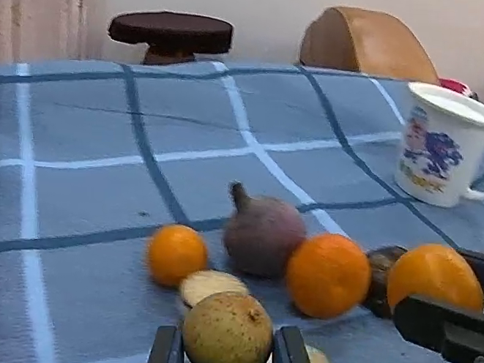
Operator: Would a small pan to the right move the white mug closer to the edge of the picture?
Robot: no
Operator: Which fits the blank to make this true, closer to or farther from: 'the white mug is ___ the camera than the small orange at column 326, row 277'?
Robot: farther from
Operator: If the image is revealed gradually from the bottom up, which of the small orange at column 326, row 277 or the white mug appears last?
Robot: the white mug
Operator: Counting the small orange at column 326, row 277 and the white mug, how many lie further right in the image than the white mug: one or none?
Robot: none
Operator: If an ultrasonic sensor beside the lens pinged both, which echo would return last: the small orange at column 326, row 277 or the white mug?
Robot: the white mug
